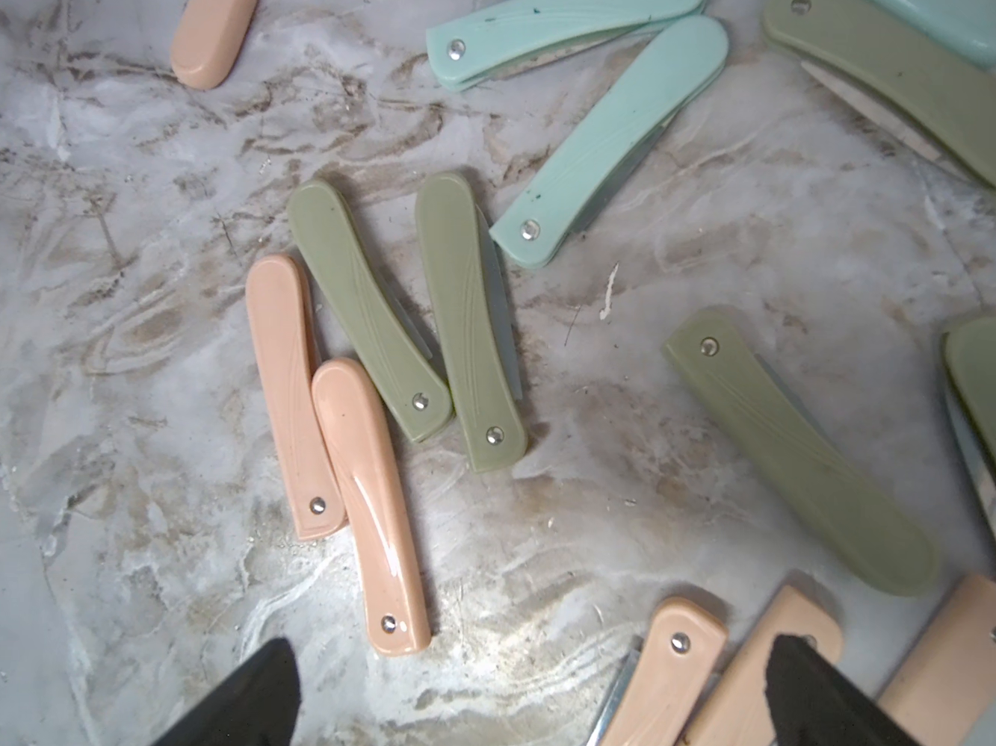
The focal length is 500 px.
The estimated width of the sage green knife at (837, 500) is 0.021 m.
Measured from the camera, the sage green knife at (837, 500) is 0.150 m away.
